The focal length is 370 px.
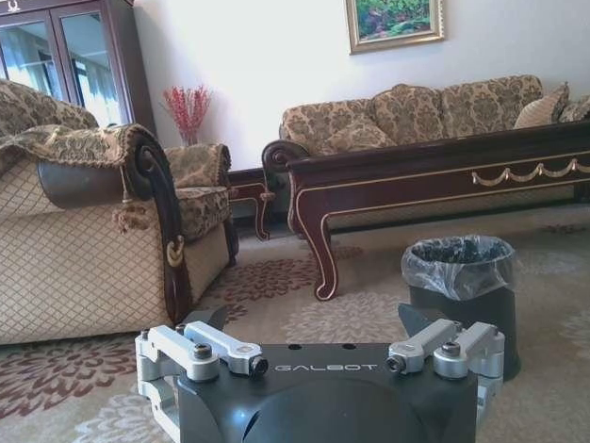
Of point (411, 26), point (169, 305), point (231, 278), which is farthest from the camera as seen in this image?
point (411, 26)

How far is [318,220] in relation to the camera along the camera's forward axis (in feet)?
4.307

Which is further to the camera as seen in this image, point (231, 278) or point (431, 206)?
point (431, 206)

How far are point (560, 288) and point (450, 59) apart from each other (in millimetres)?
2595

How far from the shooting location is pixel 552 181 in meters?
1.252

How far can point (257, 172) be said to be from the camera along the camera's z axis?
253.3cm

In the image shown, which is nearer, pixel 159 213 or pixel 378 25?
pixel 159 213

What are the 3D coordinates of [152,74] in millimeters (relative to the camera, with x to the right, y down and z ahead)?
(-1261, -1295, 3289)

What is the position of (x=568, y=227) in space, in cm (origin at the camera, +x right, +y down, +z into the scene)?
(137.7, 3.1, 185.7)

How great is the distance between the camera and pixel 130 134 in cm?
98.9

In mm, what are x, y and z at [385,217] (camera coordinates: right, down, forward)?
(584, -26, 2415)

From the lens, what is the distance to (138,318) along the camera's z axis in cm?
114.0

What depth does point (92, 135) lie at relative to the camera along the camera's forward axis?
0.968 metres

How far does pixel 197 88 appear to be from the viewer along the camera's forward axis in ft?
10.794

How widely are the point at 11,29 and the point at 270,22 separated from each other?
2024mm

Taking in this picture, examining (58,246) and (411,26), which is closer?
(58,246)

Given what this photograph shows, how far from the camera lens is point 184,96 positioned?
10.191ft

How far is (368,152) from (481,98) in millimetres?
2193

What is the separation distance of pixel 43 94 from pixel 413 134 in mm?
2426

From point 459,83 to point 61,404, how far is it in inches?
135.16

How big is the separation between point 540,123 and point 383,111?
3.561ft

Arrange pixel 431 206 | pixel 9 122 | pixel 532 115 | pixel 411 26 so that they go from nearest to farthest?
pixel 9 122
pixel 431 206
pixel 532 115
pixel 411 26

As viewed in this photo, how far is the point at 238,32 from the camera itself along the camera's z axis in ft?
10.513
